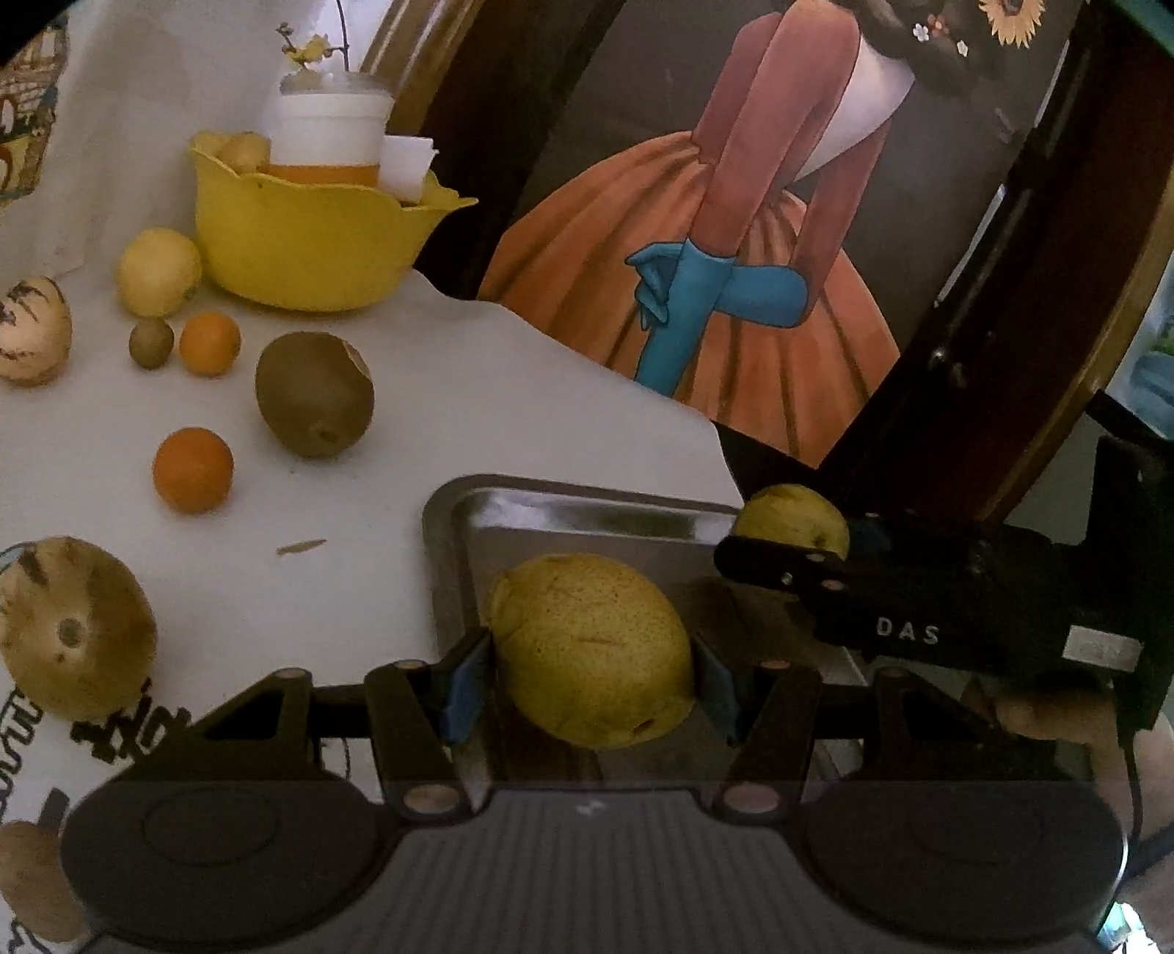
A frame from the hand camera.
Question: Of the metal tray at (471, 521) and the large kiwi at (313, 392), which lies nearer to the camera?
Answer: The large kiwi

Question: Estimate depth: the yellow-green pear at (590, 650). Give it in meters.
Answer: 0.125 meters

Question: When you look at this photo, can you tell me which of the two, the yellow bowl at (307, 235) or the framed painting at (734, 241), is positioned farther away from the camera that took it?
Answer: The framed painting

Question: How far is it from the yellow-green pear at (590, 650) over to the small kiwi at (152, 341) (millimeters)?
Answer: 260 millimeters

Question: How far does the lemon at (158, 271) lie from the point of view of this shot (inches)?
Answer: 8.3 inches

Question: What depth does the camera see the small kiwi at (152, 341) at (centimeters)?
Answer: 19.7 centimeters

